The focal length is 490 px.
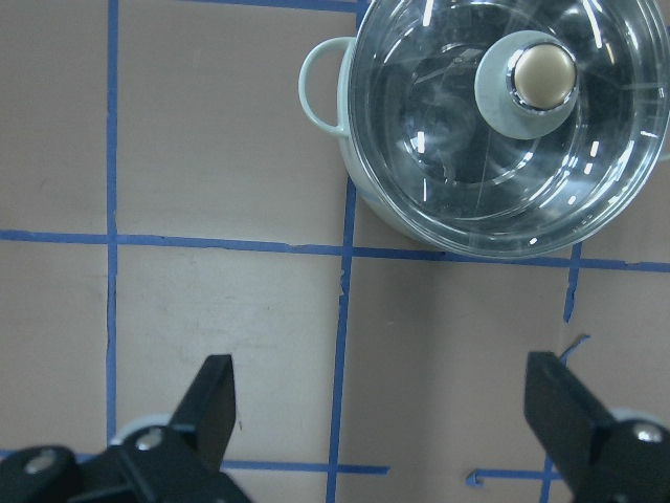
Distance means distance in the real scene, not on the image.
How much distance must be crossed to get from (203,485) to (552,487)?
579 millimetres

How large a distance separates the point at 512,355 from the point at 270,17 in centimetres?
42.5

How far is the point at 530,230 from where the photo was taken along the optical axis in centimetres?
39.1

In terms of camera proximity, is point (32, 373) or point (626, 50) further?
point (32, 373)

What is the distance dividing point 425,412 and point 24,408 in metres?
0.43

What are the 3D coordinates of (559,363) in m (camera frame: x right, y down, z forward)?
(0.060, 0.031, 0.135)

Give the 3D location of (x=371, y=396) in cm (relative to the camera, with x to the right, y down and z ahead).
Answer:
(3.0, 15.8, 52.6)

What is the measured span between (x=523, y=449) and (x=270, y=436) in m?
0.28

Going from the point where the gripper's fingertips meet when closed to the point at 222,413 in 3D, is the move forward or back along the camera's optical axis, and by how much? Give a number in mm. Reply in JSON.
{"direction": "back", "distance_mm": 28}

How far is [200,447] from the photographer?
0.11 m

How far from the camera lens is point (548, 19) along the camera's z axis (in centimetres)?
39.9

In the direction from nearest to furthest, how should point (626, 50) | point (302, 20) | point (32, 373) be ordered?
point (626, 50), point (302, 20), point (32, 373)

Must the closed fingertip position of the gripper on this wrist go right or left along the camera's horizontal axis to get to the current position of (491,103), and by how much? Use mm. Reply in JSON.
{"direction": "right", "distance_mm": 85}

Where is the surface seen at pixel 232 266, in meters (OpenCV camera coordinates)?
(-0.114, 0.017, 0.504)

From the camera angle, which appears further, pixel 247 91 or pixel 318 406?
pixel 318 406

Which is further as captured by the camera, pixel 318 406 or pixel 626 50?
pixel 318 406

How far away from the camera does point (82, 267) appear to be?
498mm

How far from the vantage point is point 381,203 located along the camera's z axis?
0.40 m

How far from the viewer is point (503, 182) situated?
44.8cm

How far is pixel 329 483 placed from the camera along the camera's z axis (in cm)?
53.7

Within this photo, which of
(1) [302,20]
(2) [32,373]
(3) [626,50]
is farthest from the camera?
(2) [32,373]

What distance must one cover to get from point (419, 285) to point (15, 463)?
1.453 feet

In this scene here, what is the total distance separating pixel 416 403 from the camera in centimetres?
52.9

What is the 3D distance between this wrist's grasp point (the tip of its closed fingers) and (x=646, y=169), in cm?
31.1

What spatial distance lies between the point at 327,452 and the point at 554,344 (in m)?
0.27

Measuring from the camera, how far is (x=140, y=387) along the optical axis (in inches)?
20.35

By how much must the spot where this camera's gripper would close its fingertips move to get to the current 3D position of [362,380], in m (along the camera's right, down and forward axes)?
(0.009, 0.101, 0.365)
